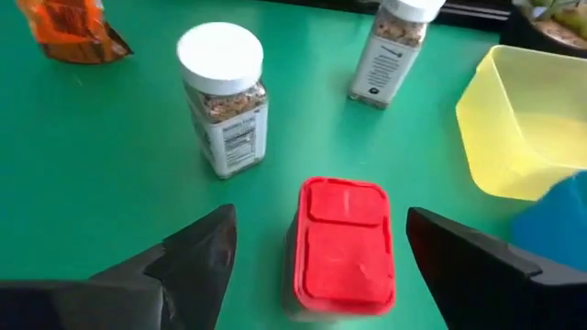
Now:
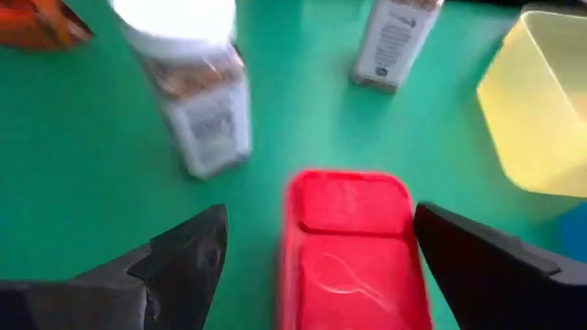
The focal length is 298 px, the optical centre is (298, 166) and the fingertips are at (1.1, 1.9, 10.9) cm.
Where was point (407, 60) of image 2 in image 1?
[396, 83]
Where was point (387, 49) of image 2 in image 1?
[379, 73]
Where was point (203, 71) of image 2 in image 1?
[237, 101]
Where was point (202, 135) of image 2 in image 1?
[231, 146]
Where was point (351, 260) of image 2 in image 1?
[344, 242]
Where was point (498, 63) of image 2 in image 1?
[472, 88]
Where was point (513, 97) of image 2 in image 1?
[481, 117]
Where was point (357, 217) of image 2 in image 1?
[350, 212]
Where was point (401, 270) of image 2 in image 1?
[380, 251]
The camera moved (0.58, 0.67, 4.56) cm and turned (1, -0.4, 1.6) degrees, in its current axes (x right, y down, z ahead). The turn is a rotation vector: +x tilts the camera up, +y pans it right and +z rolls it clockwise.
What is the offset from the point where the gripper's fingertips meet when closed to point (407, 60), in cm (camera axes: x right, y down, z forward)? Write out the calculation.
In image 1: (396, 83)
Lens distortion: small
With the camera's turn undone = (396, 83) rotated by (-1, 0.4, -1.6) degrees = (396, 86)
Parallax in y = 86 - 60 = 26 px
Pixels from centre = 86 - 166 = -80 px
Depth = (focal length × move down - pixels from centre × move ahead) / parallax = (298 × 0.67 - (-80) × 4.56) / 26 = (199.66 - (-364.8)) / 26 = 564.46 / 26 = 21.7 cm
Right of the camera = (x - centre x) × depth / focal length = (407 - 298) × 21.7 / 298 = 7.9 cm
Down from the camera = (y - centre y) × depth / focal length = (60 - 166) × 21.7 / 298 = -7.7 cm
From the fingertips = (right, down, depth) - fingertips = (7.9, -7.7, 21.7) - (1.1, 1.9, 10.9) = (6.8, -9.6, 10.8) cm
Between the fingers? no
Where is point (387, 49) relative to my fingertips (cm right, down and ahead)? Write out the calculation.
In image 1: (379, 73)
Lens distortion: small
With the camera's turn undone = (379, 73) rotated by (-1, 0.4, -1.6) degrees = (378, 76)
Parallax in y = 76 - 49 = 27 px
Pixels from centre = 76 - 166 = -90 px
Depth = (focal length × move down - pixels from centre × move ahead) / parallax = (298 × 0.67 - (-90) × 4.56) / 27 = (199.66 - (-410.4)) / 27 = 610.06 / 27 = 22.6 cm
Right of the camera = (x - centre x) × depth / focal length = (387 - 298) × 22.6 / 298 = 6.7 cm
Down from the camera = (y - centre y) × depth / focal length = (49 - 166) × 22.6 / 298 = -8.9 cm
From the fingertips = (right, down, depth) - fingertips = (6.7, -8.9, 22.6) - (1.1, 1.9, 10.9) = (5.6, -10.8, 11.7) cm
Between the fingers? no
